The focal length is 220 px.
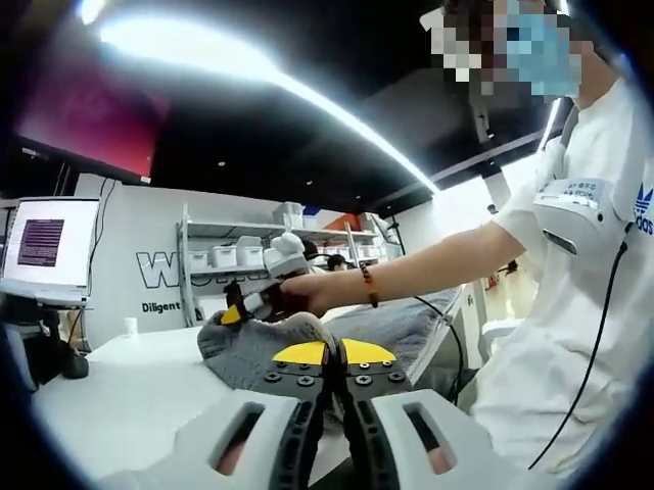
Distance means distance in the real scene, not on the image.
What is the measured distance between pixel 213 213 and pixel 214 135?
127.5 cm

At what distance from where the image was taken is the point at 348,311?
2.163 ft

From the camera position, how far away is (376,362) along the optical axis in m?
0.082

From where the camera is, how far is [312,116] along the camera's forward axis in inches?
89.88

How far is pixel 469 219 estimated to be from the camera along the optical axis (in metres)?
4.813

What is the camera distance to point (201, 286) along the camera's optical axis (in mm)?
2459

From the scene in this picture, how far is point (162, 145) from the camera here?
177.9 centimetres

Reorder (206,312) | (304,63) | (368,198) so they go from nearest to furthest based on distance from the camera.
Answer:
1. (304,63)
2. (206,312)
3. (368,198)

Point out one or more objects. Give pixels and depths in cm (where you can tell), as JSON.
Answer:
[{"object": "monitor", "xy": [46, 245]}, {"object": "grey towel", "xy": [393, 332], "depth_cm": 29.8}, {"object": "white table", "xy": [123, 393]}, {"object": "shelf rack", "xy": [235, 231], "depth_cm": 271.1}]

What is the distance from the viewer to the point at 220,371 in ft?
0.727

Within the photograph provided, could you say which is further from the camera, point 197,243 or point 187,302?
point 197,243

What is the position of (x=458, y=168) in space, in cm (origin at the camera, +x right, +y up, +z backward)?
(301.7, 177.6, -424.0)

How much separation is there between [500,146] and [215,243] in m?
6.091

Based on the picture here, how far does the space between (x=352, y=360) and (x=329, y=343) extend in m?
0.021

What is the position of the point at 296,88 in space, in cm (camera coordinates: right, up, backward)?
(-30.3, 140.2, -155.9)

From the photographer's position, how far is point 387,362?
0.265ft

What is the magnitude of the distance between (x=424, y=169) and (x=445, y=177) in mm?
1014

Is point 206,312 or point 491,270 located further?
point 206,312
